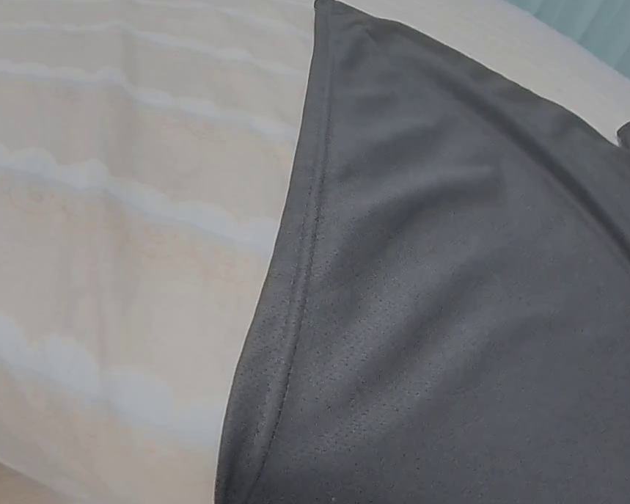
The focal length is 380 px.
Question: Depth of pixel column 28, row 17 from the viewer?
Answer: 23.5 centimeters

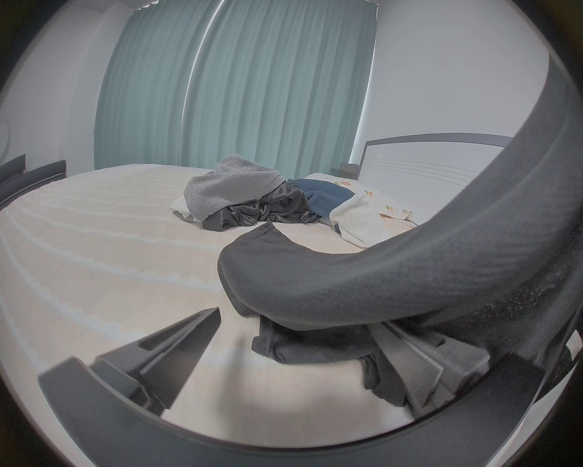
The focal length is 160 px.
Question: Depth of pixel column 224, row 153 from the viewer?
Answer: 134.0 centimeters

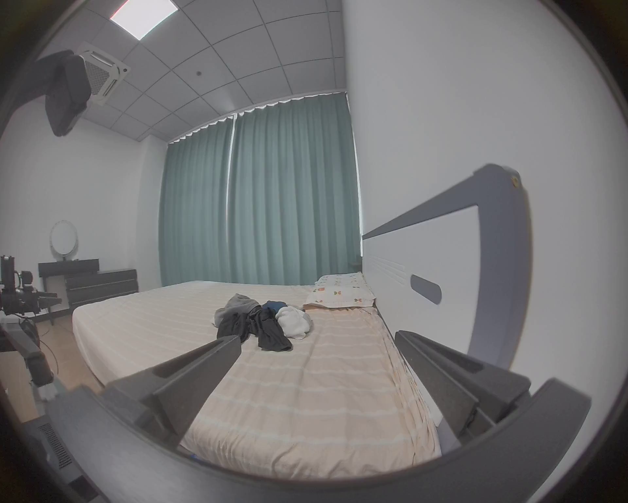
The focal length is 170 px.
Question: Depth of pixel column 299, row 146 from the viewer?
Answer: 191.7 centimeters

